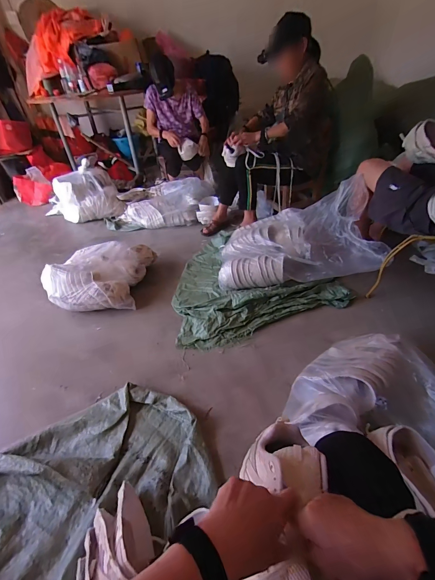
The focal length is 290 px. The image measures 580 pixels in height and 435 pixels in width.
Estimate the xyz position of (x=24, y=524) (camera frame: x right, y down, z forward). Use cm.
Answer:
(-49.0, 59.7, 72.6)

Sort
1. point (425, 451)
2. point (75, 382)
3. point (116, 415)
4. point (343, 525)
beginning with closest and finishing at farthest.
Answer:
1. point (343, 525)
2. point (425, 451)
3. point (116, 415)
4. point (75, 382)

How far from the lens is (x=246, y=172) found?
1.677 metres

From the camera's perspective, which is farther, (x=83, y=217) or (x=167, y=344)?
(x=83, y=217)

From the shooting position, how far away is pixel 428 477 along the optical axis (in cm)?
71.3

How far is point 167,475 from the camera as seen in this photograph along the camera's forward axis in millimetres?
792

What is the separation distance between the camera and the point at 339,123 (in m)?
1.689

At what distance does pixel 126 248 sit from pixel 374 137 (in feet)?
5.186

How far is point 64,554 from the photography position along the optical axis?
67.7cm

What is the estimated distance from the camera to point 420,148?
126.4cm

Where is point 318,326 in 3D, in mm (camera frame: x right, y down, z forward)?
(457, 163, 1289)

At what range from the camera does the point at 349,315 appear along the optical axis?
133.6 centimetres

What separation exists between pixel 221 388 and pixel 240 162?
1288 millimetres

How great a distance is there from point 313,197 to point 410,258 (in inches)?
29.48

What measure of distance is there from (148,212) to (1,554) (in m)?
1.860

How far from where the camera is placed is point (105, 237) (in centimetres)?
198.5

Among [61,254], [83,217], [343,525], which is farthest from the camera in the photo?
[83,217]

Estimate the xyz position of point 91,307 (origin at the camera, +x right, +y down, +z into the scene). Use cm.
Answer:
(-57.7, 8.1, 130.6)

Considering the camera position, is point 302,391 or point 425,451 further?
point 302,391

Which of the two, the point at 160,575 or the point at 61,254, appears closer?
the point at 160,575

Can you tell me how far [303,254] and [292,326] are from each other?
0.360 m

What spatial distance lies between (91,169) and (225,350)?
204.3 centimetres

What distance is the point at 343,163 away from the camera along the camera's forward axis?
6.101 ft
